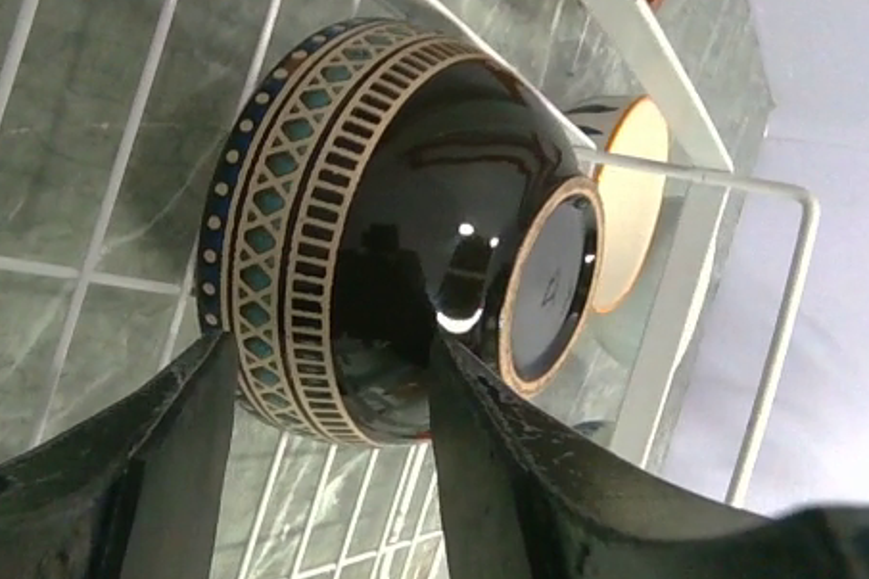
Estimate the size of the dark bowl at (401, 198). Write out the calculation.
True span ~ 9.5 cm
Edges: (353, 442), (448, 37)
Span in the image = sqrt((448 - 353)**2 + (442 - 37)**2) = 416 px
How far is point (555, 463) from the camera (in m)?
0.085
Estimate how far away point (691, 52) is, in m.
0.586
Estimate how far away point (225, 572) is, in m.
0.277
